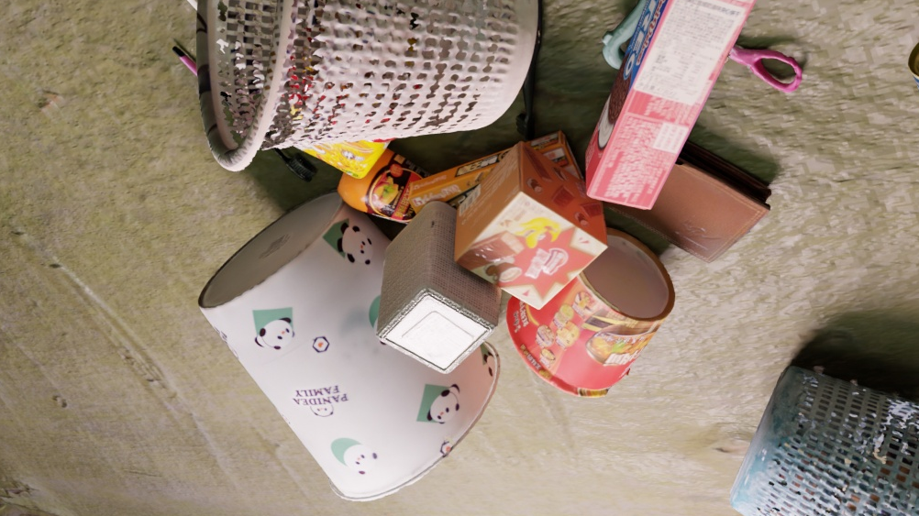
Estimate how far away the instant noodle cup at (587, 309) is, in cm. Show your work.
Edges: (528, 366), (665, 268)
Real size: about 15.8 cm
Size in the image = sqrt((665 - 528)^2 + (366 - 268)^2) = 168 px
Focal length: about 840 px
Depth = focal length * real size / size in the image = 840 * 15.8 / 168 = 79.0 cm
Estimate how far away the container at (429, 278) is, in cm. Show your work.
Edges: (438, 201), (438, 371)
Real size: about 15.0 cm
Size in the image = 371 - 201 = 170 px
Depth = focal length * real size / size in the image = 840 * 15.0 / 170 = 74.1 cm
